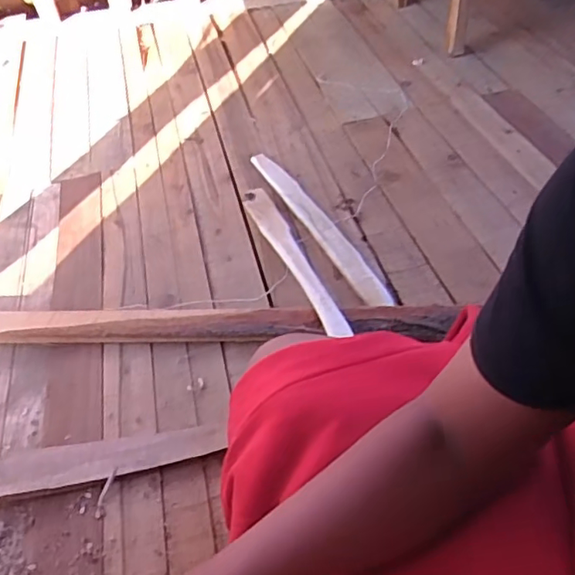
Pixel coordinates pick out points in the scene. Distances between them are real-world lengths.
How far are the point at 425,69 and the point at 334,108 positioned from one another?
0.292m

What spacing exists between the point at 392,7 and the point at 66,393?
150.1cm

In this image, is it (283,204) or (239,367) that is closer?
(239,367)

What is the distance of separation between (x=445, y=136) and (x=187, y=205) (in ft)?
1.850

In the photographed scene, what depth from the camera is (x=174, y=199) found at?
1093mm

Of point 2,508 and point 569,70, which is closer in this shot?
point 2,508

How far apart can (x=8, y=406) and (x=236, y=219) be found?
0.490 metres

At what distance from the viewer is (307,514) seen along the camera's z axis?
0.434 m

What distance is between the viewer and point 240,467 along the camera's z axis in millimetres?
555

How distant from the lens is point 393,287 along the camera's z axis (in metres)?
0.898

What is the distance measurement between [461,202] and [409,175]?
0.406 ft

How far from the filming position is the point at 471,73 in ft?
4.475

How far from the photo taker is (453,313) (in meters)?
0.801

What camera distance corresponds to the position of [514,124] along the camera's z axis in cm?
122.2

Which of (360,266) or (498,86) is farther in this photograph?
(498,86)

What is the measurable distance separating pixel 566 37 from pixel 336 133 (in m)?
0.764

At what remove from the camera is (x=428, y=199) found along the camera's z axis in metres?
1.041

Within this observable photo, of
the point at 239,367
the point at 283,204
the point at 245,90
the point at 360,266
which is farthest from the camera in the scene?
the point at 245,90

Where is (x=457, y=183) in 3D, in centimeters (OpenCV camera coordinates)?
(32.1, -19.7, 106.7)

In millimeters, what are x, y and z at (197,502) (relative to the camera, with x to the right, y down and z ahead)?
(-106, 253, 663)

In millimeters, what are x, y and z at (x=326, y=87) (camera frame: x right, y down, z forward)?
(92, -471, 1332)

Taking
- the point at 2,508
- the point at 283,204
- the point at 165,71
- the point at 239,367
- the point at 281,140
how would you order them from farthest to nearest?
the point at 165,71
the point at 281,140
the point at 283,204
the point at 239,367
the point at 2,508

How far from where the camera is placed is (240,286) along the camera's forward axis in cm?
91.1
